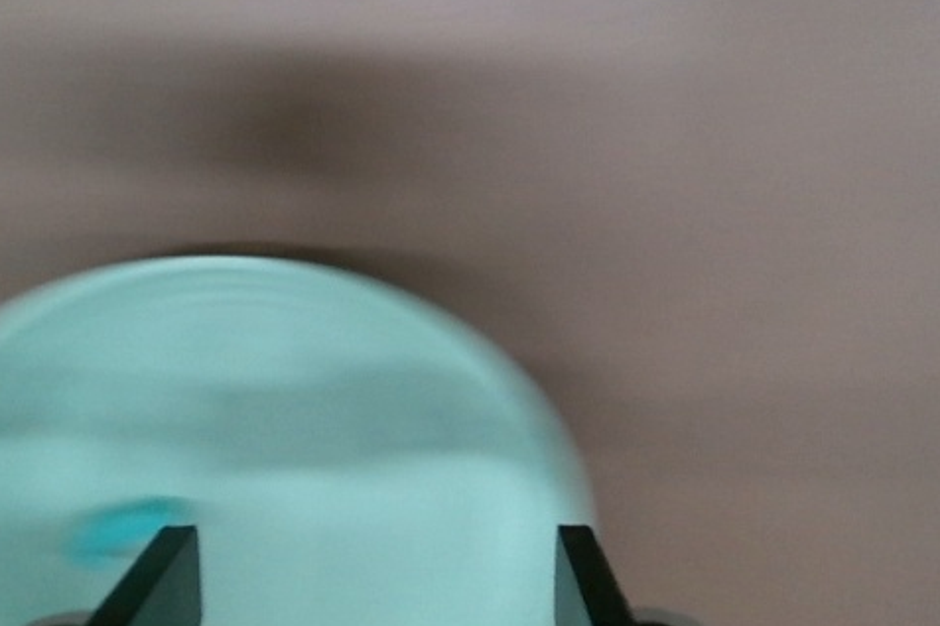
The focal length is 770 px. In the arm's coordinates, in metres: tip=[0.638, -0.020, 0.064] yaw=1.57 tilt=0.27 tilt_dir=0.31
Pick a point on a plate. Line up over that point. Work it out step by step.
Plate: at (284, 376)
Going straight down, the gripper lands at: (371, 402)
Offset right in the image: about -0.024 m
Offset up in the image: about 0.010 m
Image right, in the arm's axes = (cos(yaw), sin(yaw)) = (cos(1.57), sin(1.57)) = (0.001, 1.000)
Image up, in the arm's axes = (-sin(yaw), cos(yaw)) = (-1.000, 0.001)
Move = offset right * image right + offset up * image up = -0.024 * (0.001, 1.000) + 0.010 * (-1.000, 0.001) = (-0.010, -0.024) m
Target = tip + move = (0.638, -0.020) + (-0.010, -0.024) = (0.628, -0.044) m
Length of the move = sqrt((-0.010)^2 + (-0.024)^2) = 0.026 m
Already lined up (within 0.02 m)? 0.026 >= 0.02, so no
